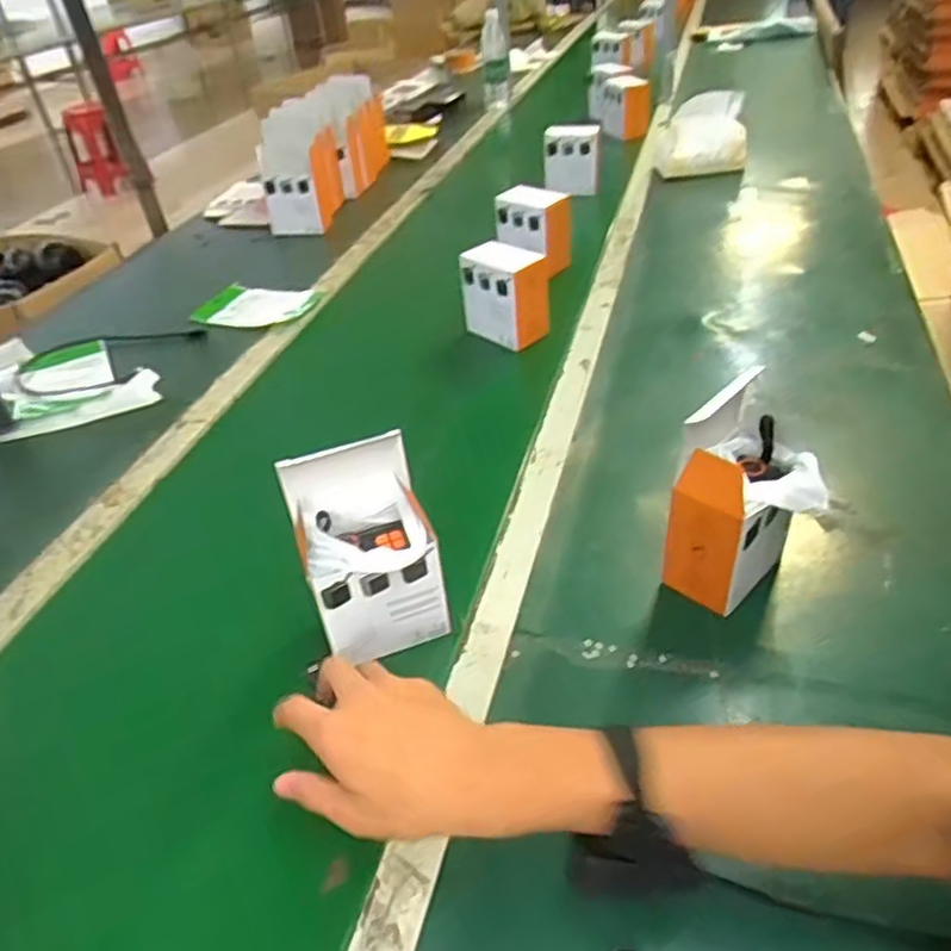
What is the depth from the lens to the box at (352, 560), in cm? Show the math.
Opposite edges: (341, 445), (399, 652)
Actual span across the line of sight ≈ 17.3 cm
Span in the image = √((399 − 341)² + (652 − 445)²) = 215 px
Focal length ≈ 740 px
Distance from the camera = focal length × actual span ÷ span in the image = 740 × 17.3 ÷ 215 = 59.5 cm
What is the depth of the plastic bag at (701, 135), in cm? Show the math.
Opposite edges: (657, 149), (747, 149)
Actual span across the line of sight ≈ 18.3 cm
Span in the image = 747 − 657 = 90 px
Distance from the camera = focal length × actual span ÷ span in the image = 740 × 18.3 ÷ 90 = 150.5 cm
